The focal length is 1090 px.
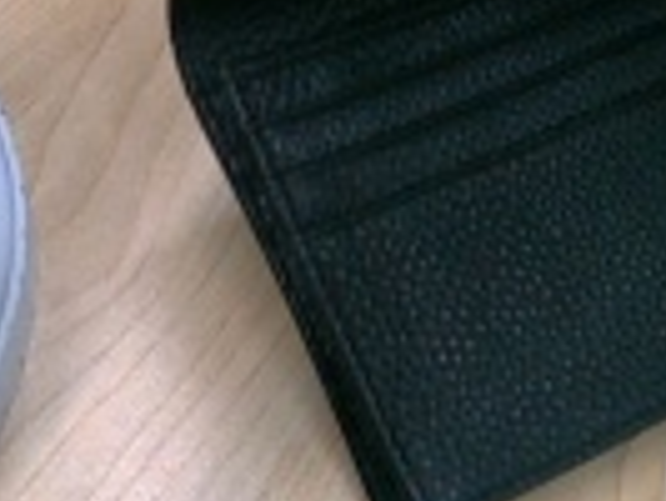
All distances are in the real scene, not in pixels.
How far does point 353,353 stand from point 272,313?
0.03 m

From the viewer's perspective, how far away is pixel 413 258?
0.631 ft

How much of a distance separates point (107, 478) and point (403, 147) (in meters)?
0.08

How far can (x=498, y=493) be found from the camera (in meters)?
0.19

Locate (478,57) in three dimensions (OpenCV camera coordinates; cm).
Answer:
(2.5, -3.5, 20.6)

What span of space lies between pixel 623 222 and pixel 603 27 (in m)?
0.04

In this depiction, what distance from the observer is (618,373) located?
19.9 centimetres

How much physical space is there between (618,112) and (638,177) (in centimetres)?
1.3

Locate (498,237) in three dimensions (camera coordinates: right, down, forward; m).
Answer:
(0.028, -0.002, 0.198)

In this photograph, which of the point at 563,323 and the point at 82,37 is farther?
the point at 82,37

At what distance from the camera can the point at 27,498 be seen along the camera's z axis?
0.596 feet

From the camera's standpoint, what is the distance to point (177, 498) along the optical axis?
7.33 inches

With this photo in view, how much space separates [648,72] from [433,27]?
43 millimetres

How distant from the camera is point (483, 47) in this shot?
0.21 metres

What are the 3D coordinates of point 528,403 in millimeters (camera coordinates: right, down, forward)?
(32, 26, 193)

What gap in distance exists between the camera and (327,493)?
0.629 feet

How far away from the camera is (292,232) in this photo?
18.7 cm

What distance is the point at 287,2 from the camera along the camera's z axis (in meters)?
0.20

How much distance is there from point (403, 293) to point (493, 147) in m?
0.03
